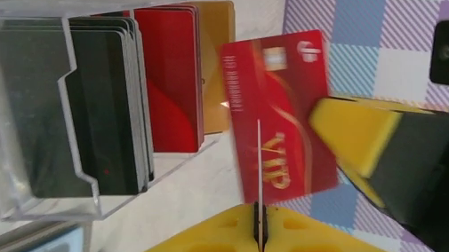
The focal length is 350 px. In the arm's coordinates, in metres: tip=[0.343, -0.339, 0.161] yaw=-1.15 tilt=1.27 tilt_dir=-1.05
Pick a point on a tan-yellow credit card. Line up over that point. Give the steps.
Tan-yellow credit card: at (216, 13)
Where the gripper would land: left of the image
Gap right in the image ≈ 0.123 m
Gap up in the image ≈ 0.037 m
Image right, in the arm's axes = (cos(yaw), sin(yaw)) = (cos(-1.15), sin(-1.15)) = (0.408, -0.913)
Image up, in the arm's axes = (-sin(yaw), cos(yaw)) = (0.913, 0.408)
Move = gap right * image right + gap up * image up = 0.123 * (0.408, -0.913) + 0.037 * (0.913, 0.408) = (0.084, -0.097) m
New position = tip + move = (0.343, -0.339) + (0.084, -0.097) = (0.427, -0.436) m
Distance to move = sqrt(0.084^2 + (-0.097)^2) = 0.128 m
Already lined up (within 0.02 m)? 0.128 >= 0.02, so no
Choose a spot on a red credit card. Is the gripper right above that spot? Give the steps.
Red credit card: at (274, 74)
Where the gripper would land: left of the image
Gap right in the image ≈ 0.087 m
Gap up in the image ≈ 0.014 m
Image right, in the arm's axes = (cos(yaw), sin(yaw)) = (cos(-1.15), sin(-1.15)) = (0.408, -0.913)
Image up, in the arm's axes = (-sin(yaw), cos(yaw)) = (0.913, 0.408)
Move = gap right * image right + gap up * image up = 0.087 * (0.408, -0.913) + 0.014 * (0.913, 0.408) = (0.048, -0.074) m
New position = tip + move = (0.343, -0.339) + (0.048, -0.074) = (0.391, -0.413) m
Distance to move = sqrt(0.048^2 + (-0.074)^2) = 0.088 m
Lined up (within 0.02 m)? 0.088 >= 0.02, so no
